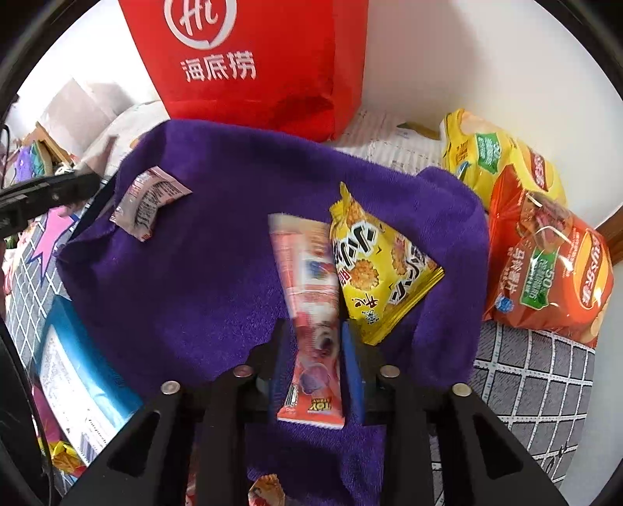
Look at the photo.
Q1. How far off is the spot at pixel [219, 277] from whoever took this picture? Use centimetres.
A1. The estimated depth of the spot at pixel [219, 277] from the camera is 15.8cm.

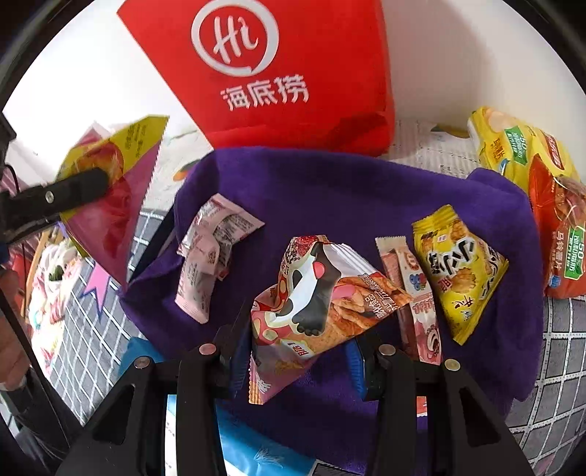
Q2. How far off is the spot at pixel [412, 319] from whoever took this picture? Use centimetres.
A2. The estimated depth of the spot at pixel [412, 319] from the camera is 10.7cm.

